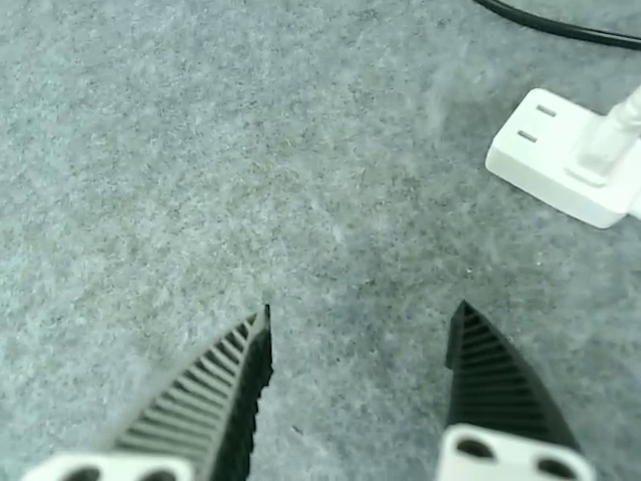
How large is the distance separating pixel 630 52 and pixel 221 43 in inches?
7.45

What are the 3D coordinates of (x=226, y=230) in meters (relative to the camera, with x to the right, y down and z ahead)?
(-0.041, -0.005, 0.202)

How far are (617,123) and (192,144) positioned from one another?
0.175m

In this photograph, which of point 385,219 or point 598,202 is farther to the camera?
point 385,219

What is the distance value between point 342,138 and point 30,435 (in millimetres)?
187

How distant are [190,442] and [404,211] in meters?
0.129

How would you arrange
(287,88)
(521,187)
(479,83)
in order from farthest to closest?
1. (287,88)
2. (479,83)
3. (521,187)

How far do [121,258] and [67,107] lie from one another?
0.344 feet

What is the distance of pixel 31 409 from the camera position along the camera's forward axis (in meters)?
0.198

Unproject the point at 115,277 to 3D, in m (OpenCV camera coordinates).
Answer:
(-0.093, 0.016, 0.209)

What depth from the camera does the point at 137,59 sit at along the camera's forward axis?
25.3 centimetres

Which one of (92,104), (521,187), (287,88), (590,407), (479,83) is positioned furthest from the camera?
(92,104)

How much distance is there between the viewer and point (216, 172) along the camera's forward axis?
214mm

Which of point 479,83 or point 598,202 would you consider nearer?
point 598,202

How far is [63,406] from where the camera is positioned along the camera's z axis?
0.194 metres

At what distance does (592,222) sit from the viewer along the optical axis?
162mm

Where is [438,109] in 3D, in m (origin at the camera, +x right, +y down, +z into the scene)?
(0.052, -0.057, 0.196)

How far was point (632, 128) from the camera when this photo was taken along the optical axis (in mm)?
129

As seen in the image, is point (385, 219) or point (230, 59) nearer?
point (385, 219)

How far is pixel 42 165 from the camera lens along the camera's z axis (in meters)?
0.245

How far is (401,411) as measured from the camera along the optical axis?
0.526ft

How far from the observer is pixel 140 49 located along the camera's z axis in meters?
0.255

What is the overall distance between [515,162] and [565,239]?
0.034m
